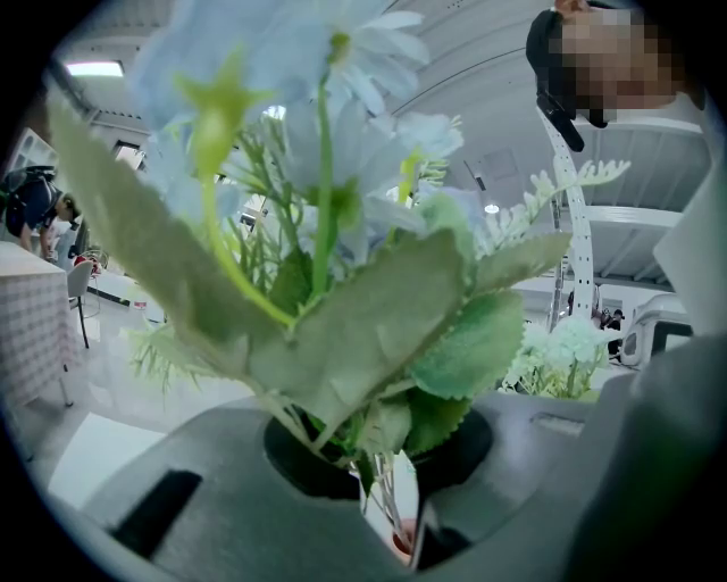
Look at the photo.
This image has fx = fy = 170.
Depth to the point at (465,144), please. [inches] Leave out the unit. 49.7
